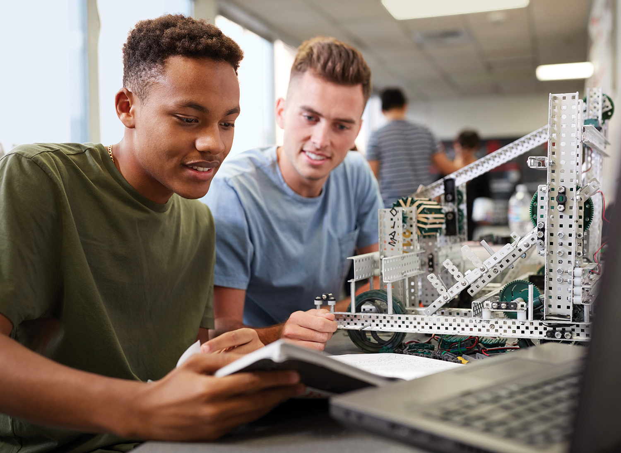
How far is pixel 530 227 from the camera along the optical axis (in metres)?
3.51

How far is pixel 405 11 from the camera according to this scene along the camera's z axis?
515 centimetres

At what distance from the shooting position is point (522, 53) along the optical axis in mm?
6957

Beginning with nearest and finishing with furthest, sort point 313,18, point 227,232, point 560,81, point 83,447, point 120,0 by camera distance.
point 83,447, point 227,232, point 120,0, point 313,18, point 560,81

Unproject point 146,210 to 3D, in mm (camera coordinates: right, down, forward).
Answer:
(-376, -37, 1152)

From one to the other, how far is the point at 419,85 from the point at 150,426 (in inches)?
364

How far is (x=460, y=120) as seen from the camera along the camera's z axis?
1053 cm

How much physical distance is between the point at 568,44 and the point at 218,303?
6.67m

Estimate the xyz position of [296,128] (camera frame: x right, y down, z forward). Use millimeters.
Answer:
(-51, -349, 1788)

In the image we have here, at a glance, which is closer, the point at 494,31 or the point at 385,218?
the point at 385,218

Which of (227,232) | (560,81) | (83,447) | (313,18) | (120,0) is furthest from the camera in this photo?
(560,81)

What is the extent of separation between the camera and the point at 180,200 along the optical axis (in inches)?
53.2

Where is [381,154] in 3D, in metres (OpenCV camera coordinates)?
(0.69, -0.69, 4.86)

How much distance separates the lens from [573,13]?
5.34 metres

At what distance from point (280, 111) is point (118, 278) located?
1.08 metres

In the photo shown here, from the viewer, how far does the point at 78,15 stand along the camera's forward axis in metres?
3.42

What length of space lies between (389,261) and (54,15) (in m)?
3.06

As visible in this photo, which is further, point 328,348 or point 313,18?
point 313,18

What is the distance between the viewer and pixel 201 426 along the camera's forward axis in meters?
0.62

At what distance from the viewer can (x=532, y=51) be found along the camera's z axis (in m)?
6.82

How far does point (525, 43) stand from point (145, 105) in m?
6.52

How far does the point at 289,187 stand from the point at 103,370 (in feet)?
3.18

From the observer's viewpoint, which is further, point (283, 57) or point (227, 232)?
point (283, 57)
